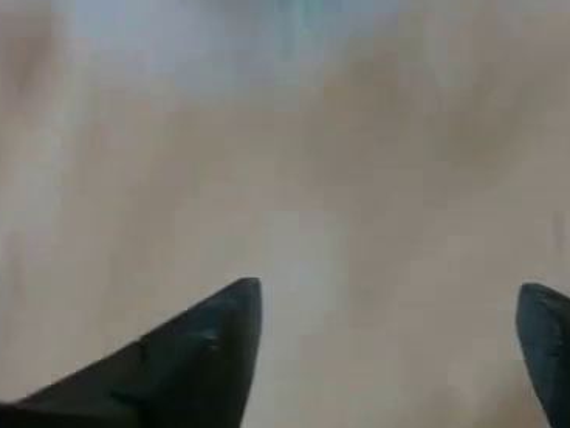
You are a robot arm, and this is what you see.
### Depth of the spot at (549, 230) from the viewer in centimetres?
18.5 cm

### Range to the spot at (65, 180) in centimetres?
21.9 cm

### What's the camera depth reading for the spot at (357, 0) in centimetres?
17.6 cm

### Of the spot at (3, 345) and the spot at (352, 362), which lies nearer to the camera?
The spot at (352, 362)

### Where along the depth axis is the spot at (409, 199), counting from the camera in centimetres?
19.3 cm

### How far into the scene is the spot at (121, 109), counting from the camera in centimetres?
20.5 cm

